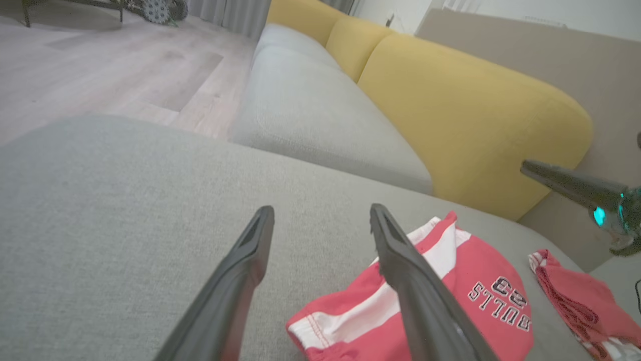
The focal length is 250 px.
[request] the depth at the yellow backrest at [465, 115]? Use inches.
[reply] 28.5 in
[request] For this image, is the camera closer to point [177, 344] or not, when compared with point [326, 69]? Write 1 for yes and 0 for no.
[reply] 1
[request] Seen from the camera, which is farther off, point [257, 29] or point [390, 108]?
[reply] point [257, 29]
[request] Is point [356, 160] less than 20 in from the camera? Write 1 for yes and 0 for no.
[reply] 0
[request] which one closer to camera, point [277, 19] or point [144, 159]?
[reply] point [144, 159]
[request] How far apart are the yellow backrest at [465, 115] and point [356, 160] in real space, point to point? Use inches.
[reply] 15.7 in
